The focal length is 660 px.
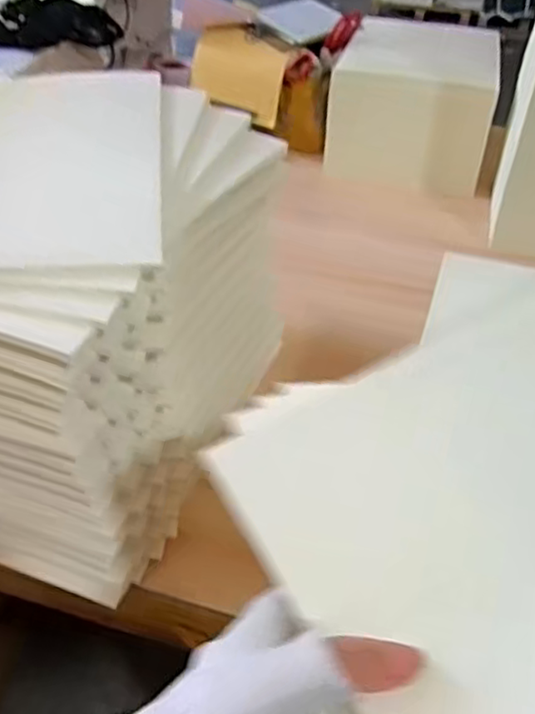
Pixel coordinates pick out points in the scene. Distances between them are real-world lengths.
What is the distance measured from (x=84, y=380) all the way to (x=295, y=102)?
884 millimetres

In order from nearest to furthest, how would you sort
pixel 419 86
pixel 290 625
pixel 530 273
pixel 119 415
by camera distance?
pixel 290 625 < pixel 119 415 < pixel 530 273 < pixel 419 86

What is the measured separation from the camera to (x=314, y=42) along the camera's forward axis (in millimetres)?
1113

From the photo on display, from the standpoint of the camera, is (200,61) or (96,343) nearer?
(96,343)

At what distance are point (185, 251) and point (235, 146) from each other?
15.7 cm

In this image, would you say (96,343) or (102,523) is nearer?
(96,343)

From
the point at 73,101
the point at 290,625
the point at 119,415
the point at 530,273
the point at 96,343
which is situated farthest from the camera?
the point at 73,101

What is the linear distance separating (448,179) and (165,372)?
2.418 ft

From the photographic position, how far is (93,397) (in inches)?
16.15

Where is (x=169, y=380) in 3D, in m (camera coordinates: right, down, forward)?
(-0.073, 0.018, 0.488)

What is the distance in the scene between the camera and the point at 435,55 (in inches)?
42.47

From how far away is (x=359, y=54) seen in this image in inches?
42.22

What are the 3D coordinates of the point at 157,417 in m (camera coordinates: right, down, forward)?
(-0.081, 0.045, 0.483)

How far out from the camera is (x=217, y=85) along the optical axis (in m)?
1.142

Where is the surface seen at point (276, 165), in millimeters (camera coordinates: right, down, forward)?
(9, -177, 614)

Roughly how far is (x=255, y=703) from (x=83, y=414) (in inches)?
8.77

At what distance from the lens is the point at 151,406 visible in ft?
1.536

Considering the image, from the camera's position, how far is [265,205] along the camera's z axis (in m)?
0.627

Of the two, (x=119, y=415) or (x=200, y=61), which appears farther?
(x=200, y=61)

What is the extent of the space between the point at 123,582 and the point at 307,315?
393 millimetres

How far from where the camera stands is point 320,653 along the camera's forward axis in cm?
24.5

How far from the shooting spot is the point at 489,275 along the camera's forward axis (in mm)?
533

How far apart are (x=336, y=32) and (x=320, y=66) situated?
0.064 meters
